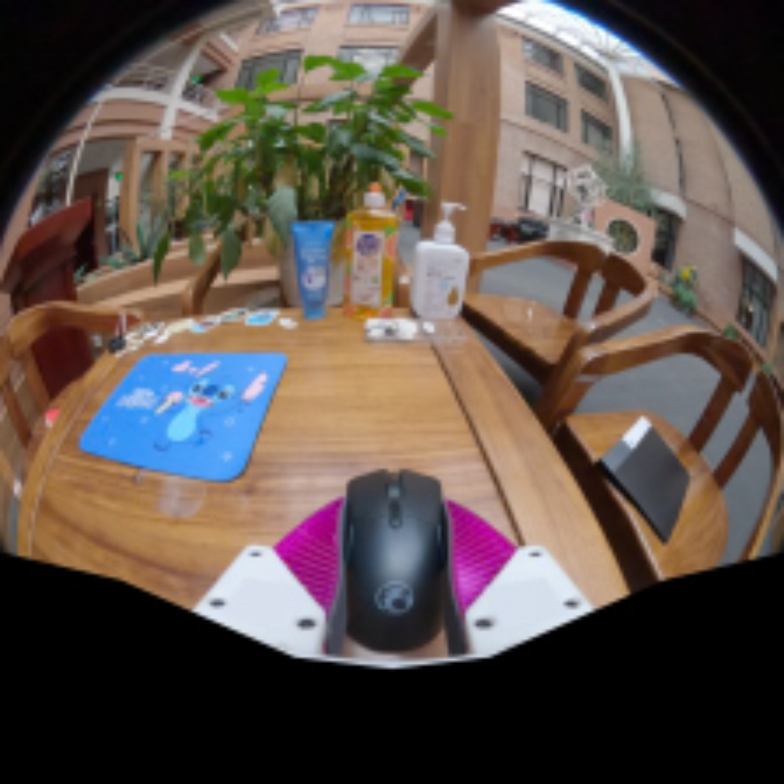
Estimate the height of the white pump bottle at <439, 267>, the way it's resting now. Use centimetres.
14.7 centimeters
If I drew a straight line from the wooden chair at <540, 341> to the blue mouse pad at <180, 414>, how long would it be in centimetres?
93.8 centimeters
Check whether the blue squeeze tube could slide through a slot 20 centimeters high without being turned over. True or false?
true
